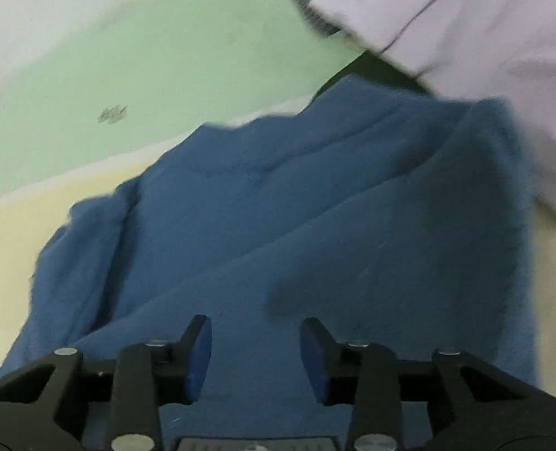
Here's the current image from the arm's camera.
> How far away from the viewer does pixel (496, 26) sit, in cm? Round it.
21 cm.
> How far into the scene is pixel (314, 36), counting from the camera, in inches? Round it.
12 in.
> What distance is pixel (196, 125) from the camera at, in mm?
295 mm.
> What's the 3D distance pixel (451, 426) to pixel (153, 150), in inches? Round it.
11 in.
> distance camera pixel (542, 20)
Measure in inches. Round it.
7 in.
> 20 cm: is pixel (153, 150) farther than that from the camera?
Yes.
